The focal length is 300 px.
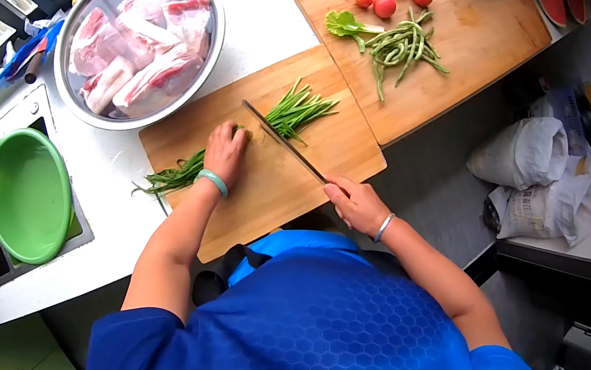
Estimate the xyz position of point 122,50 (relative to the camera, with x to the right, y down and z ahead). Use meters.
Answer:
(-0.344, -0.260, 0.476)

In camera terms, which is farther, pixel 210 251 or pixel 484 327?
pixel 210 251

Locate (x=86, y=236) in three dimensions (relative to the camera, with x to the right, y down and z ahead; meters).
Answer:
(-0.470, 0.130, 0.554)

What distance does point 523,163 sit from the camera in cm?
115.1

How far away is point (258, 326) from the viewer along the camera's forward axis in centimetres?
21.3

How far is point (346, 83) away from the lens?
60.7 centimetres

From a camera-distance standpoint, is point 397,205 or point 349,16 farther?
point 397,205

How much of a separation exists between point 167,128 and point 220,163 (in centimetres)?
16.0

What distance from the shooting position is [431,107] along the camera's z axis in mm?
642

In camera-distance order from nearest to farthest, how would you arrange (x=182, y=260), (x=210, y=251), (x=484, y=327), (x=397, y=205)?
(x=484, y=327), (x=182, y=260), (x=210, y=251), (x=397, y=205)

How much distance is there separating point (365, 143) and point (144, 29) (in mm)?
509

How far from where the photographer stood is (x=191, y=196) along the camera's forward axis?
1.534ft

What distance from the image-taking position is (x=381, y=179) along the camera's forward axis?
1.83m

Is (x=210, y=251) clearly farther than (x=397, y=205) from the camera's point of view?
No

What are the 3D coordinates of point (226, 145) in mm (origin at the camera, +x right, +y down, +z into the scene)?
(-121, -68, 515)

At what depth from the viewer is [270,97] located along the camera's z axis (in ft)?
1.91

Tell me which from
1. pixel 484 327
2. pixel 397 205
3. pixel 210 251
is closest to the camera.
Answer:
pixel 484 327

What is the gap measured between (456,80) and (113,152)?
84.6 centimetres

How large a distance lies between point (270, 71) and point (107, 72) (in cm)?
32.8

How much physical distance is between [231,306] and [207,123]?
0.42m

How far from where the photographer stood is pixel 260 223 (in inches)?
23.12

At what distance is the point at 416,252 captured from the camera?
0.39 metres

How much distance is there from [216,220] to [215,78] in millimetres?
293
